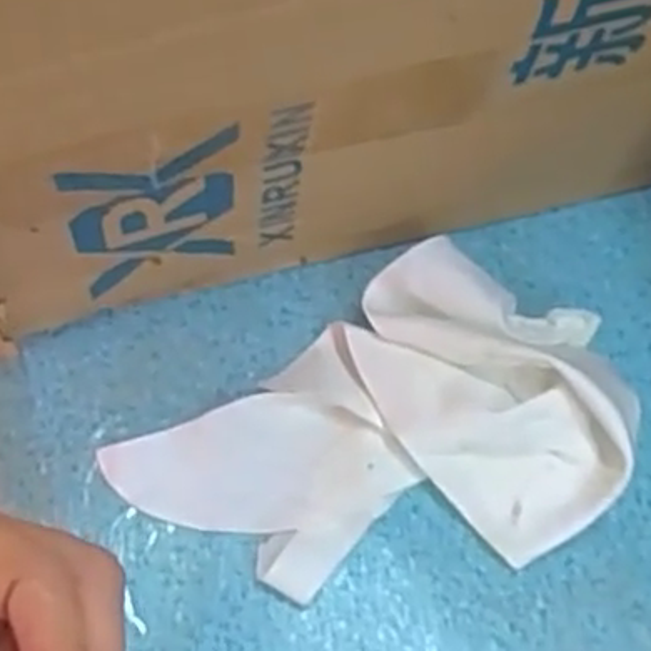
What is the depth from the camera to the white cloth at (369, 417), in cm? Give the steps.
Edge pixels: (99, 464), (638, 403)
Physical size across the line of sight ~ 17.4 cm
Size in pixels = sqrt((638 - 99)**2 + (464 - 403)**2) = 542 px
Focal length ~ 1060 px
Distance from the camera = focal length * physical size / size in pixels = 1060 * 17.4 / 542 = 34.0 cm
